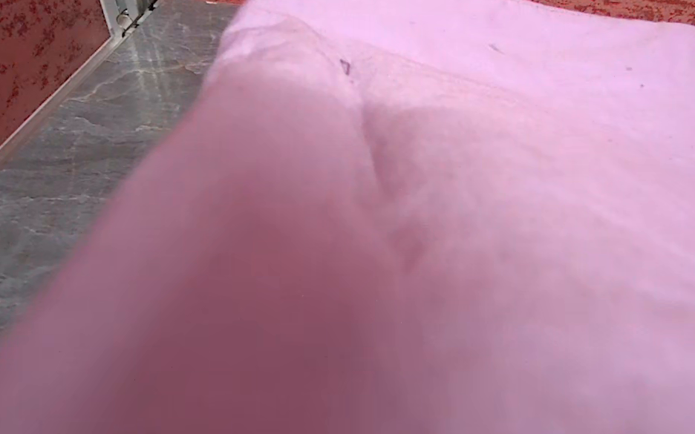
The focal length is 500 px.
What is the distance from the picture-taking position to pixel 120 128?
32.9 centimetres

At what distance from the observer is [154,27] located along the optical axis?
403mm

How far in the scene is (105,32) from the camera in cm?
47.0

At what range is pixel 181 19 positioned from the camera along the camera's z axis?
1.352 ft

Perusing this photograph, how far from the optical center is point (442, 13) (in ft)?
0.57

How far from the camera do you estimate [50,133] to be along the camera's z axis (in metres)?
0.32

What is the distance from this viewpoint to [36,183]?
11.77 inches

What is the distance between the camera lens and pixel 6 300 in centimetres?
25.6
